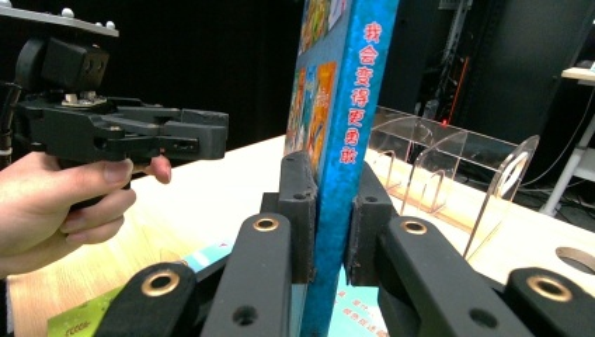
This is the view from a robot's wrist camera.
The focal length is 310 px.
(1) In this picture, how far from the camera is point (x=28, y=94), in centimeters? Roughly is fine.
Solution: 20 cm.
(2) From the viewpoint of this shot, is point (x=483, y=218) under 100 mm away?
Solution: No.
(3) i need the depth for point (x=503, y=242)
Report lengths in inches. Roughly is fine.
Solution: 16 in.
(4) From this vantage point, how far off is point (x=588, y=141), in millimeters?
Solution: 1370 mm.
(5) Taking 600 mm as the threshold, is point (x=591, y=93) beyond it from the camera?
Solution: Yes.
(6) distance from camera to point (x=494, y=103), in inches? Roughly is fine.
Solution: 65 in.
